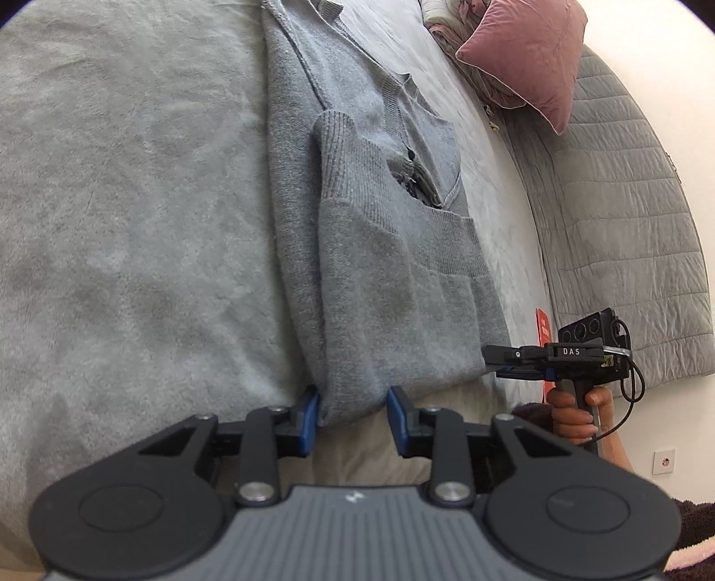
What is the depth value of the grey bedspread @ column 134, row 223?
10.1 cm

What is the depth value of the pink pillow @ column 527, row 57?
63.1 cm

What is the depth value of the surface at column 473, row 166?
54.9 cm

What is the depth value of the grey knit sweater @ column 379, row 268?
17.6 cm

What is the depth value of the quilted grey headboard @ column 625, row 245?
76.0 cm

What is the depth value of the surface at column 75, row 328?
7.8 cm

